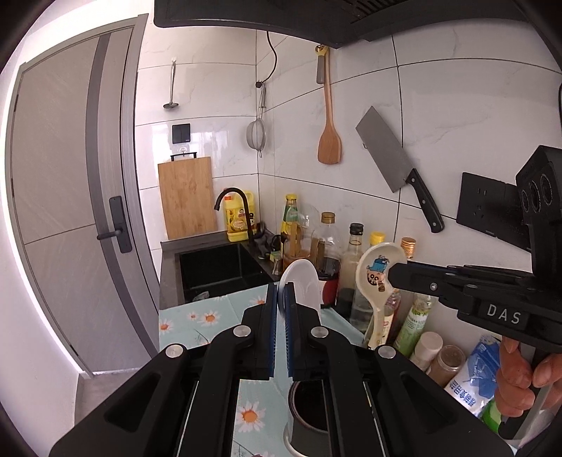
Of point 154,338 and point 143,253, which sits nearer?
point 143,253

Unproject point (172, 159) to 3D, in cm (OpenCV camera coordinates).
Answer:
(-50.5, -34.7, 86.4)

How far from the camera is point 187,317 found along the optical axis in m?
0.537

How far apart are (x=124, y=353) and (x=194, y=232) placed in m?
1.026

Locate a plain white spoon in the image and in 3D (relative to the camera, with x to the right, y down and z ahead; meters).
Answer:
(301, 281), at (0.014, 0.033, 0.152)

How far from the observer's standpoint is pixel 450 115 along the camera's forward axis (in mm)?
250

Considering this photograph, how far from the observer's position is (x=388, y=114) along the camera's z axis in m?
0.371

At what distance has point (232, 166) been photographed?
101.0 cm

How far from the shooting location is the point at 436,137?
291 mm

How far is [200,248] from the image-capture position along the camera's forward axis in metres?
0.983

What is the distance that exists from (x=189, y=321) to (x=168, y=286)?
22.4 centimetres

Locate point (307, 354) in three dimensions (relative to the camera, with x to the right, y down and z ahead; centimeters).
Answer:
(0.9, 4.4, 7.2)

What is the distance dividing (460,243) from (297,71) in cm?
71.8

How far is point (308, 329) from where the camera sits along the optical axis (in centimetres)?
8.4

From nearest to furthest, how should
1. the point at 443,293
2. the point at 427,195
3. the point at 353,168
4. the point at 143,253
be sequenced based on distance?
the point at 443,293 < the point at 427,195 < the point at 353,168 < the point at 143,253

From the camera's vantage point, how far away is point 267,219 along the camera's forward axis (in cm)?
107.5

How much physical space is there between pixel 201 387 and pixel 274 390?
0.385 m

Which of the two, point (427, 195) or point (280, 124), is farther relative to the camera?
point (280, 124)
